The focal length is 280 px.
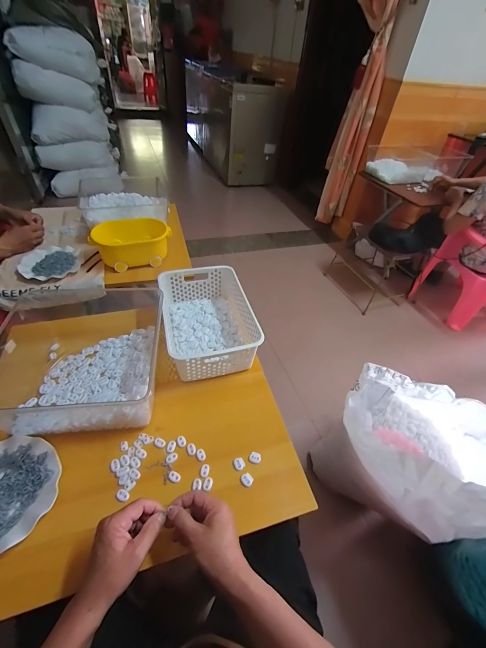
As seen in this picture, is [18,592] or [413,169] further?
[413,169]

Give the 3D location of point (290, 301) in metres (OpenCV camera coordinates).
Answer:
(0.262, -0.125, 1.580)

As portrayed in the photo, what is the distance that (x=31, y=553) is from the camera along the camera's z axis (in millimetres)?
430

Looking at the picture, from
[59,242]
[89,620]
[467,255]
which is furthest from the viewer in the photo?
[467,255]

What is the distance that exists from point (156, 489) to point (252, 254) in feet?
5.844

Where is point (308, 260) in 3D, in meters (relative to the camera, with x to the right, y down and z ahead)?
(0.481, -0.464, 2.077)

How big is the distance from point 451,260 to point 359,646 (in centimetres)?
162.3

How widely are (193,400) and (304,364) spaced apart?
91.3cm

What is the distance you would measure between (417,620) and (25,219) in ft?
5.445

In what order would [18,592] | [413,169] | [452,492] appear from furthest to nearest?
[413,169], [452,492], [18,592]

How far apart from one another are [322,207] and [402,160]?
0.607m

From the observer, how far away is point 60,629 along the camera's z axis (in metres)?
0.327

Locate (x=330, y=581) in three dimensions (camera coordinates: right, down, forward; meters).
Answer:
(0.257, 0.755, 0.833)

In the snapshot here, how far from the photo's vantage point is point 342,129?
1891 mm

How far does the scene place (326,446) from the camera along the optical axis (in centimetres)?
103.3

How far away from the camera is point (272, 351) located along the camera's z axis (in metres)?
1.472

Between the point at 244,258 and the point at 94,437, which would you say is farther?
the point at 244,258

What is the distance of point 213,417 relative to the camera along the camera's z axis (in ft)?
2.006

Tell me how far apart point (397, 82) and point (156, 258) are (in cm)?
175.2

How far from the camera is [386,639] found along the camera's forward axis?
733mm

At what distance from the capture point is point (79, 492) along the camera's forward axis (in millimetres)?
480

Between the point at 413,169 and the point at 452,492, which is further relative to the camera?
the point at 413,169

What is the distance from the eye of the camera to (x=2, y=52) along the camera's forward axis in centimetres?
180.3
